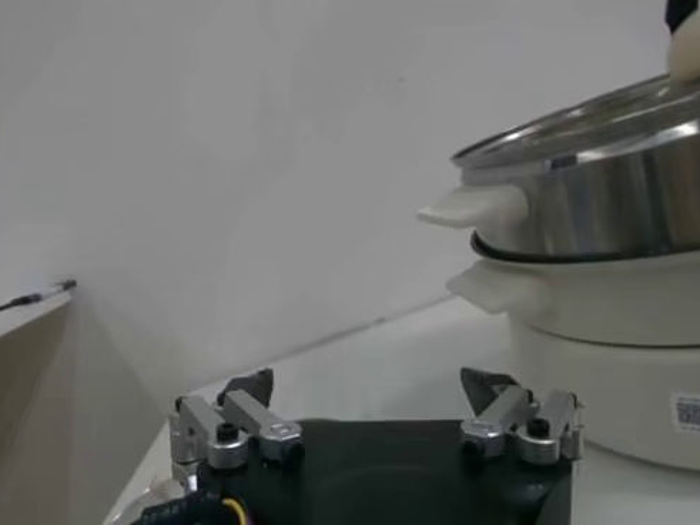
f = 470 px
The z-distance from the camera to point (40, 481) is 744 mm.
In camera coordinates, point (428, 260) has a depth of 700 mm.
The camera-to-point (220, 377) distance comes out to 723 mm.
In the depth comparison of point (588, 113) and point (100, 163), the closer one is point (588, 113).
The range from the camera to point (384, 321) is 711 mm.
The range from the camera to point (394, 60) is 635 mm.
